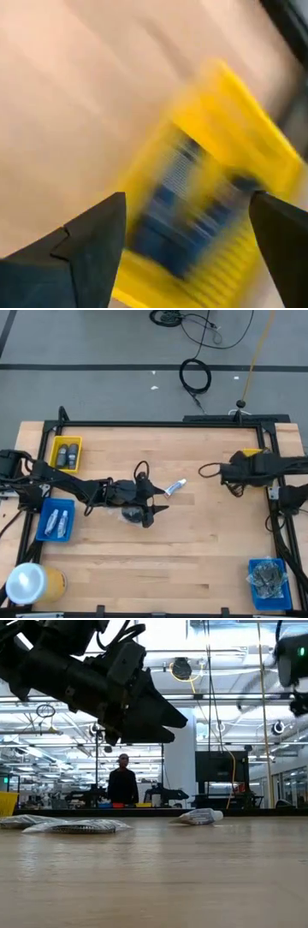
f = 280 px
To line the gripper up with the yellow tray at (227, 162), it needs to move 0.04 meters to the right.
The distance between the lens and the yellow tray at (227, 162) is 0.21 meters.
